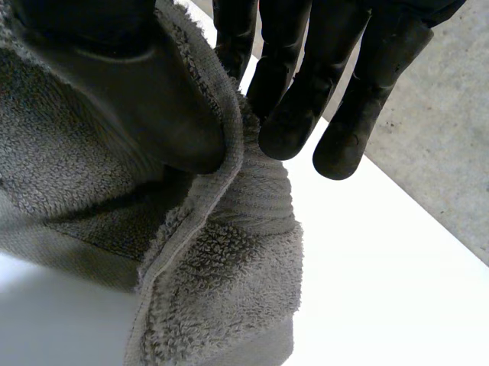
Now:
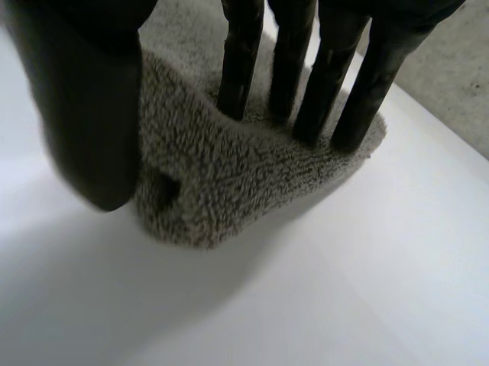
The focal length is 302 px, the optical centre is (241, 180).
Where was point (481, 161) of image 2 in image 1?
[398, 191]
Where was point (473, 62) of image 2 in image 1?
[387, 104]
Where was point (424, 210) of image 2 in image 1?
[346, 247]
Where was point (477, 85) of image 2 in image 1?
[392, 124]
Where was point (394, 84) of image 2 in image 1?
[323, 119]
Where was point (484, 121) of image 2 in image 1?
[398, 156]
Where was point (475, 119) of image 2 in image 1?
[392, 153]
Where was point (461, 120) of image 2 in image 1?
[381, 153]
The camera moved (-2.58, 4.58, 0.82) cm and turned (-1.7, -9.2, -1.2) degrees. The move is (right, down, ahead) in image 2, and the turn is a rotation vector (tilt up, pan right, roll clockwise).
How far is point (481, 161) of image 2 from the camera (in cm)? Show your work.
Same point in image 1: (398, 191)
Lens distortion: small
Corrected for the turn = (398, 191) rotated by (1.7, 9.2, 1.2) degrees = (465, 187)
Disparity in y = 187 - 161 = 26 px
Pixels from centre = 187 - 180 = 7 px
Depth = (focal length × move down - pixels from centre × move ahead) / disparity = (302 × 4.58 - 7 × 0.82) / 26 = (1383.16 - 5.74) / 26 = 1377.42 / 26 = 53.0 cm
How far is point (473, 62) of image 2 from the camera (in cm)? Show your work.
Same point in image 1: (387, 104)
Lens distortion: small
Corrected for the turn = (387, 104) rotated by (1.7, 9.2, 1.2) degrees = (456, 90)
Disparity in y = 90 - 62 = 28 px
Pixels from centre = 90 - 180 = -90 px
Depth = (focal length × move down - pixels from centre × move ahead) / disparity = (302 × 4.58 - (-90) × 0.82) / 28 = (1383.16 - (-73.8)) / 28 = 1456.96 / 28 = 52.0 cm
